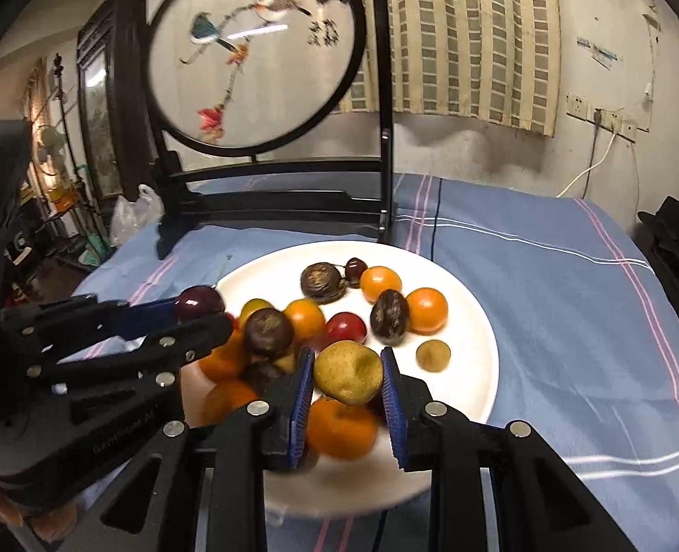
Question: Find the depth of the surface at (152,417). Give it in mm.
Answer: About 64 mm.

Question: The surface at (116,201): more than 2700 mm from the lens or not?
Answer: No.

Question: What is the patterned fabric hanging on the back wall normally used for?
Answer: It looks like a curtain, which is normally used to cover a window and block light or give privacy.

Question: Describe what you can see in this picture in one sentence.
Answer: A black gripper holds a round, yellowish-brown fruit over a white plate of assorted fruit on a striped blue cloth, with another gripper at the left and a dark-framed round panel painted with birds and flowers behind.

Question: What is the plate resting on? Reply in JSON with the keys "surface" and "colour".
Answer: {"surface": "cloth", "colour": "blue with white and pink stripes"}

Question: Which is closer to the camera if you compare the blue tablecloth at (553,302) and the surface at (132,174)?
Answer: That's the blue tablecloth at (553,302).

